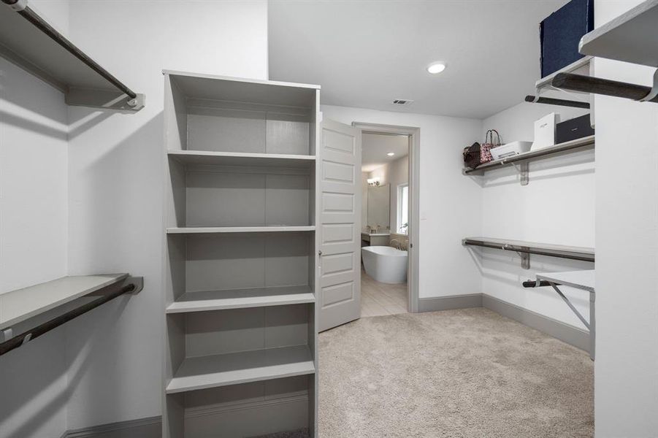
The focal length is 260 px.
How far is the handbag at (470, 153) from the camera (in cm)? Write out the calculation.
Edge pixels: (474, 142), (474, 168)
Physical size ≈ 32.9 cm
Size in the image = 168 − 142 = 26 px
Depth = focal length × physical size ÷ size in the image = 260 × 32.9 ÷ 26 = 329.0 cm
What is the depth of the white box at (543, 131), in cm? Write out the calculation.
Edge pixels: (549, 113), (544, 148)
Physical size ≈ 34.1 cm
Size in the image = √((549 − 544)² + (148 − 113)²) = 35 px
Depth = focal length × physical size ÷ size in the image = 260 × 34.1 ÷ 35 = 253.3 cm
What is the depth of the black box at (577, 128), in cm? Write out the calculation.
Edge pixels: (554, 139), (594, 128)
Physical size ≈ 36.5 cm
Size in the image = √((594 − 554)² + (139 − 128)²) = 41 px
Depth = focal length × physical size ÷ size in the image = 260 × 36.5 ÷ 41 = 231.5 cm
